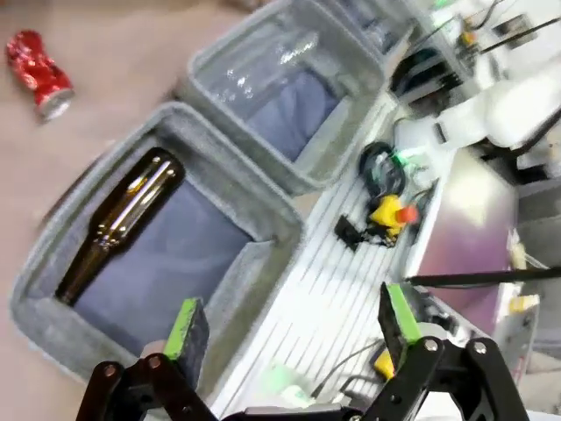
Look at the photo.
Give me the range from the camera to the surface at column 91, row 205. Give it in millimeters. 309 millimeters
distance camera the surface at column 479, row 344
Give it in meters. 0.089 meters
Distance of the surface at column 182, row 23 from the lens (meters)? 0.413 meters
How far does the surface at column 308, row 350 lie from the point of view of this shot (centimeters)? 60.1 centimeters
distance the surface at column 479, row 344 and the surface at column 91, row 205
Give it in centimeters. 35.9 centimeters
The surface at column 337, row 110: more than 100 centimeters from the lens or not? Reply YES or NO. NO
